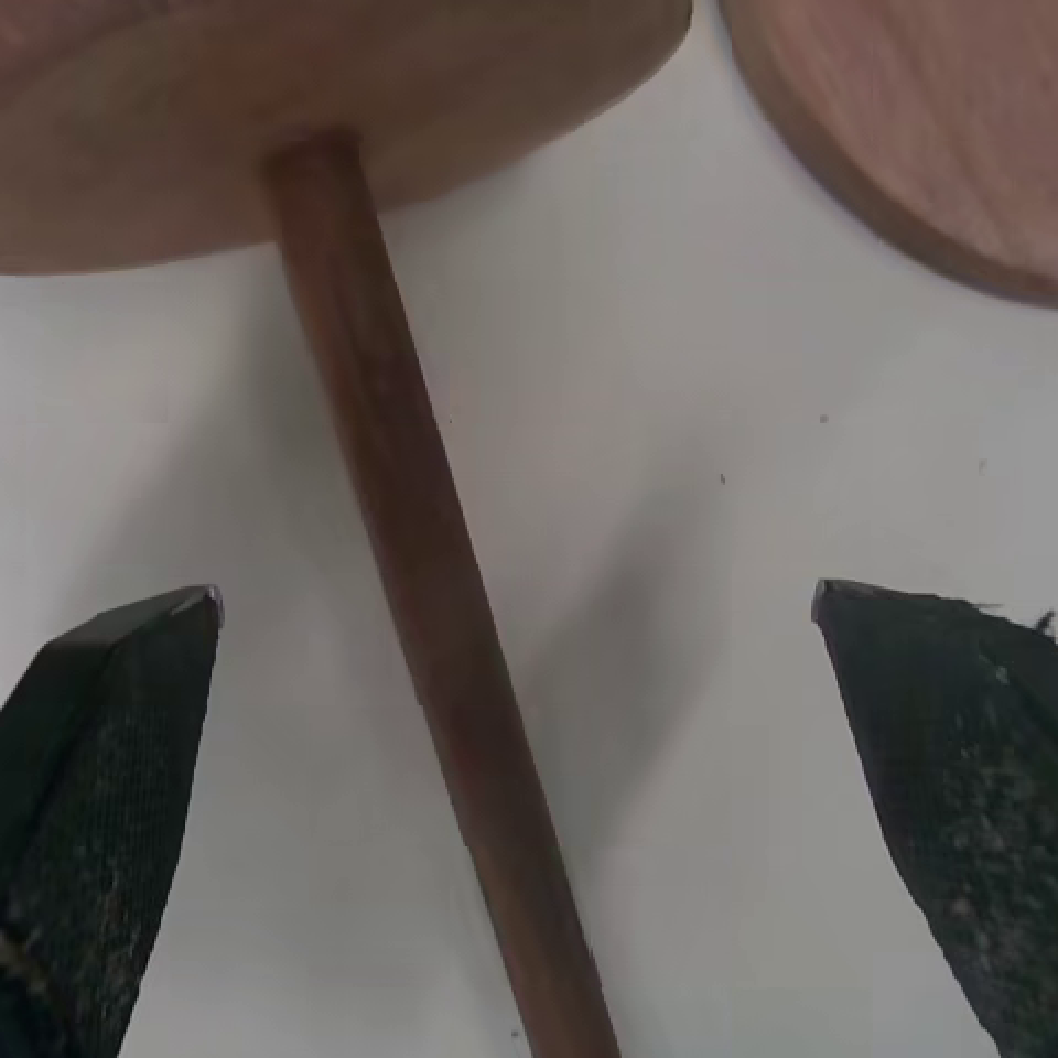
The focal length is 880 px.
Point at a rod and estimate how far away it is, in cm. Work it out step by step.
Position in the image: (419, 580)
Endpoints: (394, 617), (483, 592)
Apparent span = sqrt((483 - 394)**2 + (617 - 592)**2) = 92 px
Real span ~ 1.2 cm
Distance = focal length * real span / apparent span = 880 * 1.2 / 92 = 11.5 cm
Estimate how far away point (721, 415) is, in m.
0.15
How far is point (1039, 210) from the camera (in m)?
0.14
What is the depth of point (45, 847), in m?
0.06
